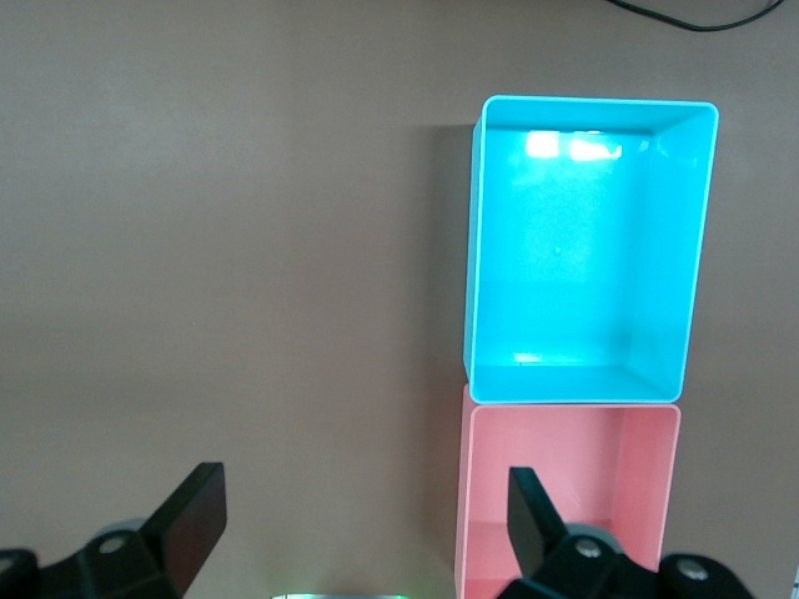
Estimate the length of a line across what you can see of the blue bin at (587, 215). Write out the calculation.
Physical span ≈ 32.2 cm
Opposite edges: (583, 402), (596, 100)
Span in pixels = √((596 - 583)² + (402 - 100)²) = 302 px
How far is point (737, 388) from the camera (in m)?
0.651
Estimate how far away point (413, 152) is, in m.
0.575
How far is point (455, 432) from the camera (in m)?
0.646
